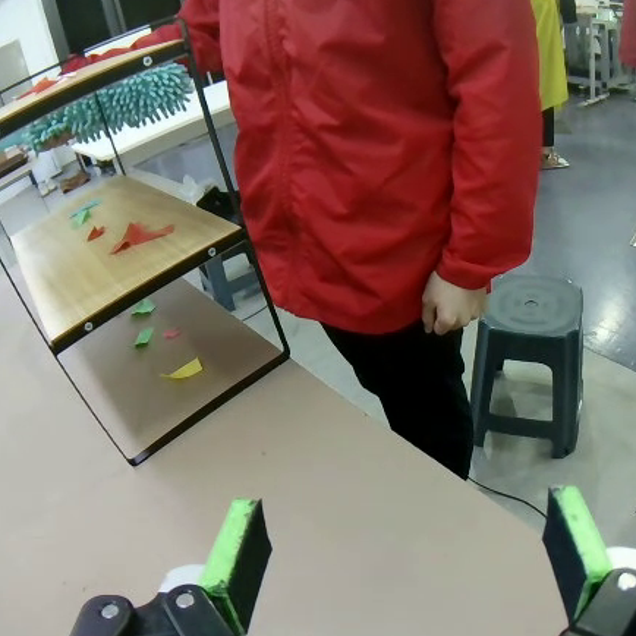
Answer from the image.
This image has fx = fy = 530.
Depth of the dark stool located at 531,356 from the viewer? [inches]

50.6 in

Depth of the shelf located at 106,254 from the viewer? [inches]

19.2 in

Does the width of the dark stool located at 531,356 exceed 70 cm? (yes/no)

no

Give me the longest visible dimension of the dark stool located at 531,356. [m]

0.437 m

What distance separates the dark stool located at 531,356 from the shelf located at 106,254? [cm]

103.8 cm

